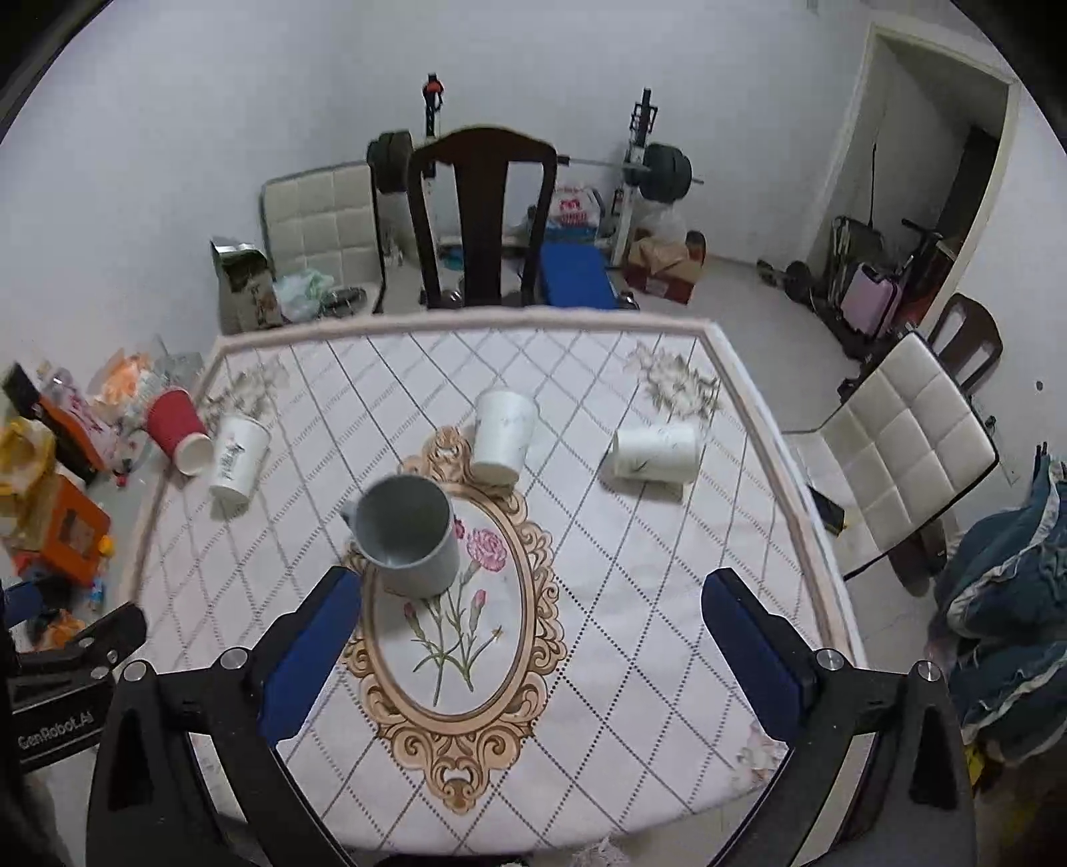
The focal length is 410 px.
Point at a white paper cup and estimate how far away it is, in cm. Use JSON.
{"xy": [505, 413], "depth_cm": 42.3}
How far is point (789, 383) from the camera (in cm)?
172.6
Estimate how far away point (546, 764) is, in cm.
28.0
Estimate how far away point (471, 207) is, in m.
0.996
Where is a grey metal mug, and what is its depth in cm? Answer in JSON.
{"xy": [401, 522], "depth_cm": 34.5}
